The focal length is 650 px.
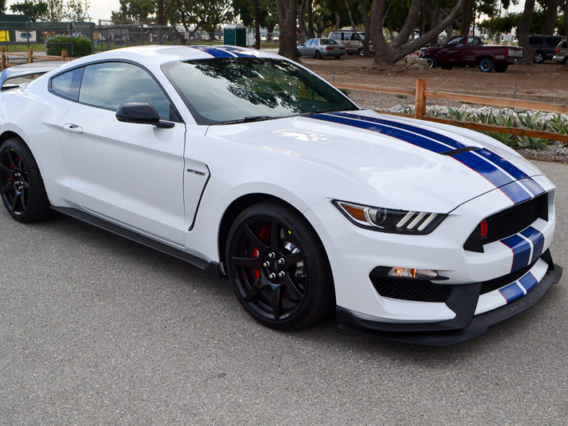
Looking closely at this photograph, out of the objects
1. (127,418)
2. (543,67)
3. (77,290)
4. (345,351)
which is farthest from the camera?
(543,67)

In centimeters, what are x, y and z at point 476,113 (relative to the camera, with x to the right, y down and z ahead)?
(348, -180, 1178)

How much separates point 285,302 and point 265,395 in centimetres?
70

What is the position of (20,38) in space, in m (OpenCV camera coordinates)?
(-15.75, -10.44, 38.69)

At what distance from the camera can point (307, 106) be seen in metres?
4.71

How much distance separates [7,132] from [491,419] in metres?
4.62

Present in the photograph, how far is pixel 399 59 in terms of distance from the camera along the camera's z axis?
31.2m

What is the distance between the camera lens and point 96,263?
193 inches

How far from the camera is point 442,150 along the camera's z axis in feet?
12.3

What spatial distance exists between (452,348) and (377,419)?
0.85m

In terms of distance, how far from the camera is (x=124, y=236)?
4604mm

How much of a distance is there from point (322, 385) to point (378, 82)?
71.5 ft

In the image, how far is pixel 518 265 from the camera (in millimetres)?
3472

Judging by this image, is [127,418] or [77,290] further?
[77,290]

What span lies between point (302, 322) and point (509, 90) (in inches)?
777

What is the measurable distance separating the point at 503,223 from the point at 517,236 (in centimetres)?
15

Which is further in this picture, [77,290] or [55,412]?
[77,290]

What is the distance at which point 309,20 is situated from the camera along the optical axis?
206 feet

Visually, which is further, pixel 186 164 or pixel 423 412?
pixel 186 164

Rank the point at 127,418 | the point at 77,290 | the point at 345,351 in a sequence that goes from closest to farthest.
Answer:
the point at 127,418
the point at 345,351
the point at 77,290

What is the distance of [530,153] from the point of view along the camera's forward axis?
30.8ft

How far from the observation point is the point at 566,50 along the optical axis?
3550cm

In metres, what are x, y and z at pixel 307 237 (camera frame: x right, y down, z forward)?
(0.12, 0.13, 3.41)
